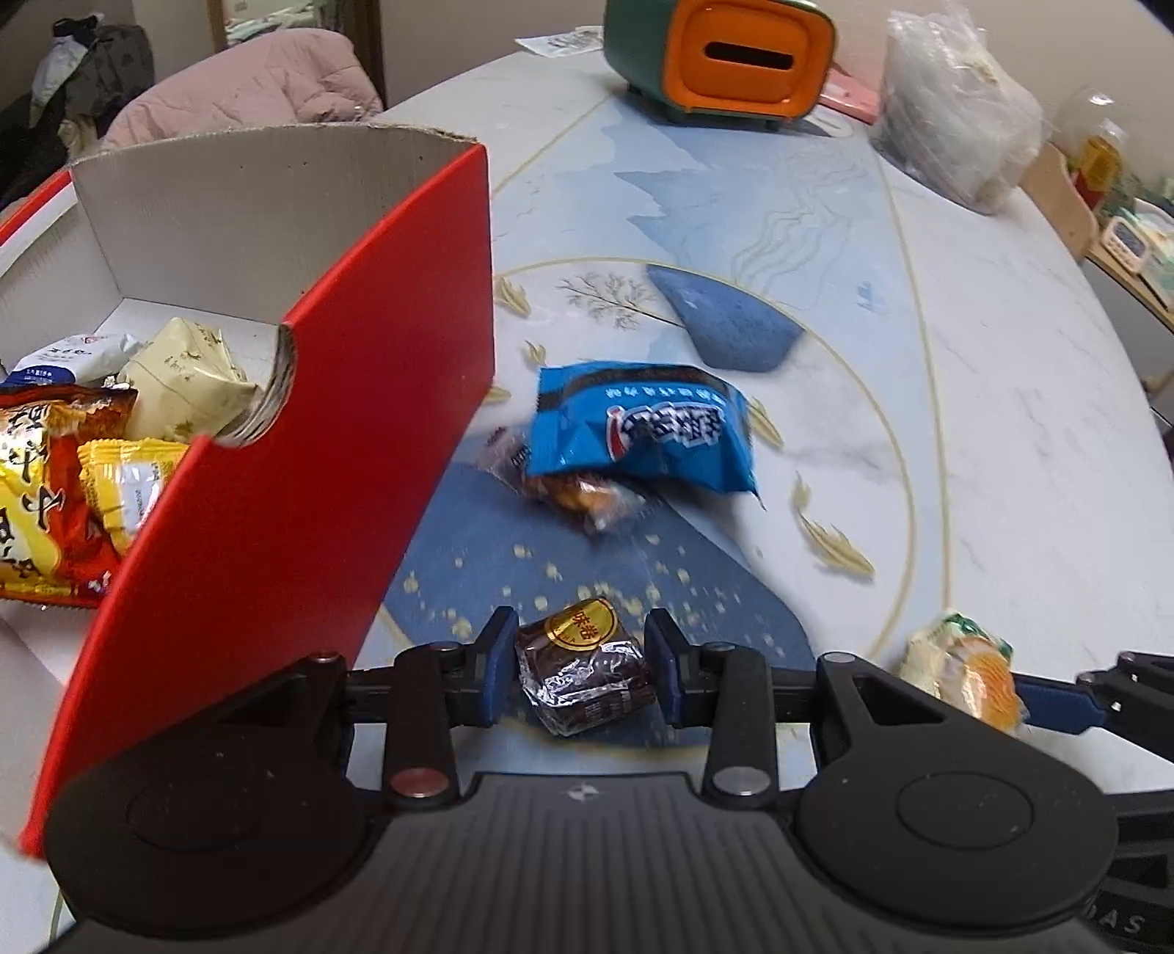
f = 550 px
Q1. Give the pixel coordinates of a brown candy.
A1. (582, 672)

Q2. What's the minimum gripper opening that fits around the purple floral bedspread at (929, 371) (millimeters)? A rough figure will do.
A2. purple floral bedspread not visible

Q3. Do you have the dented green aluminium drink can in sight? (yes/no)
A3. no

